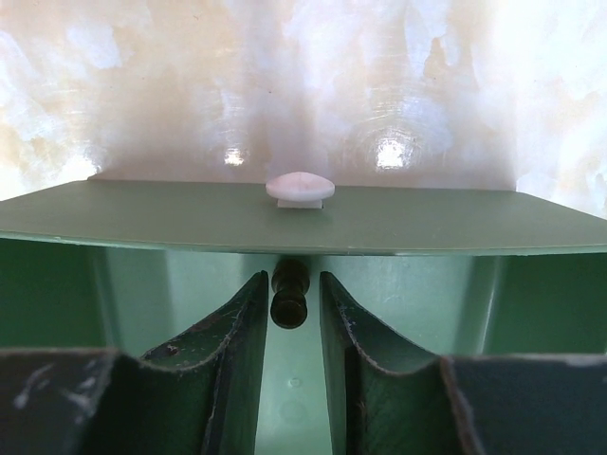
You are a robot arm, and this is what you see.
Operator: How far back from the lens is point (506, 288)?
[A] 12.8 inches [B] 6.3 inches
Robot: B
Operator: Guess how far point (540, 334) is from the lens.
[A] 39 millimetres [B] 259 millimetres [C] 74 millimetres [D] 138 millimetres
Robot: D
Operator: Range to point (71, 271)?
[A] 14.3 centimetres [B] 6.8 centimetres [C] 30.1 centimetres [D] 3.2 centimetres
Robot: A
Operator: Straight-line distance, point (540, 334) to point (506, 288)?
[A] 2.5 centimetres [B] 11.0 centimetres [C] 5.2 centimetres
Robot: A
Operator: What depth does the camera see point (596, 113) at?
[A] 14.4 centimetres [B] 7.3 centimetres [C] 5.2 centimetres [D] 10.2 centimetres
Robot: A
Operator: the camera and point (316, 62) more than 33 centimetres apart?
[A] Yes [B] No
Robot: B
